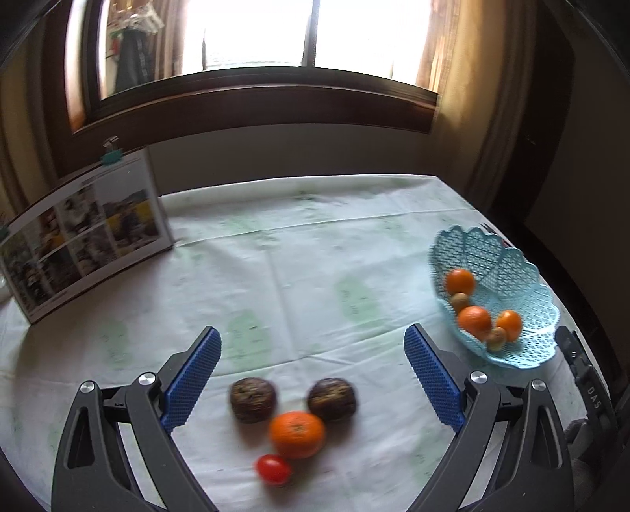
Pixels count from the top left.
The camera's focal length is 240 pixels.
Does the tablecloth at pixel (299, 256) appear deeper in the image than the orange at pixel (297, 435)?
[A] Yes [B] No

[A]

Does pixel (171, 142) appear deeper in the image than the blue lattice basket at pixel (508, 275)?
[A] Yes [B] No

[A]

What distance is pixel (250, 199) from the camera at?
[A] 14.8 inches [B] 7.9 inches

[A]

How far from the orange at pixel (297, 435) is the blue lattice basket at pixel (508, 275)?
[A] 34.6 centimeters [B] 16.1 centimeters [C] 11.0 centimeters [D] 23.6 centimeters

[A]

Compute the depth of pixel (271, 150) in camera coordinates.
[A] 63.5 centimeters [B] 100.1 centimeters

[A]

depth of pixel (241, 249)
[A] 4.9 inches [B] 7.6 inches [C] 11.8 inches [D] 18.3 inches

[C]

